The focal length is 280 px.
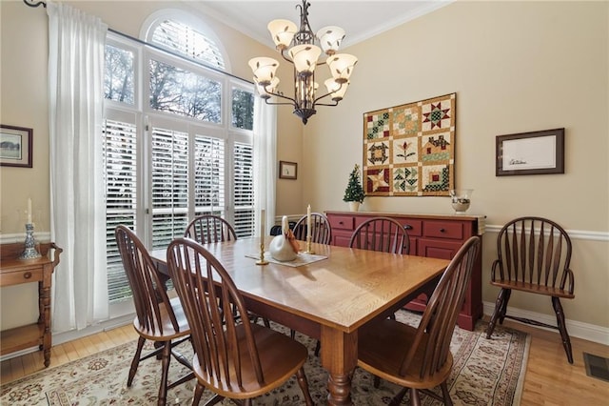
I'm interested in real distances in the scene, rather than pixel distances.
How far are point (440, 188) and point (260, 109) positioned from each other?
93.9 inches

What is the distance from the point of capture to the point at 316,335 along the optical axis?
1.08 metres

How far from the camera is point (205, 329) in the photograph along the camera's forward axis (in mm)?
1123

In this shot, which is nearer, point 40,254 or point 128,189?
point 40,254

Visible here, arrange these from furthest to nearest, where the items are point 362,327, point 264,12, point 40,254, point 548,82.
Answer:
point 264,12 > point 548,82 > point 40,254 > point 362,327

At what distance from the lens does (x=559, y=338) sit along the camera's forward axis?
231cm

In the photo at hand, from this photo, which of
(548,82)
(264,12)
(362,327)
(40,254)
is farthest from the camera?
(264,12)

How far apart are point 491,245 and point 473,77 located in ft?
5.55

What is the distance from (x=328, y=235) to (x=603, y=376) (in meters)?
2.04

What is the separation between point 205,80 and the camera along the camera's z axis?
3225mm

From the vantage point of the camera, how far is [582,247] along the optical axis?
2.36 m

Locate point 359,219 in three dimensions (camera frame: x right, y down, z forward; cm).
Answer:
(61, 19, 314)

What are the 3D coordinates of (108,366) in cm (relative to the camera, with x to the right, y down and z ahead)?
(-135, 113, 195)

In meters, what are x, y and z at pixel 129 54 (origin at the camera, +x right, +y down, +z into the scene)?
(-1.64, -1.39, 2.65)

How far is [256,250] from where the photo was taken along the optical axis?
6.84 ft

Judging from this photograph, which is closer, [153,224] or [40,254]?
[40,254]

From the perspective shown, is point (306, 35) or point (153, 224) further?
point (153, 224)

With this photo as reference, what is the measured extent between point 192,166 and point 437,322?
110 inches

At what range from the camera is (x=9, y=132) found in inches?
80.4

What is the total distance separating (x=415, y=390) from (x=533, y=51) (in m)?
3.00

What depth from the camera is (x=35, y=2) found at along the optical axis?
7.04 feet

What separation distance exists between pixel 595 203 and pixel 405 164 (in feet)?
5.29

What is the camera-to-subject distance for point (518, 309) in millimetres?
2654
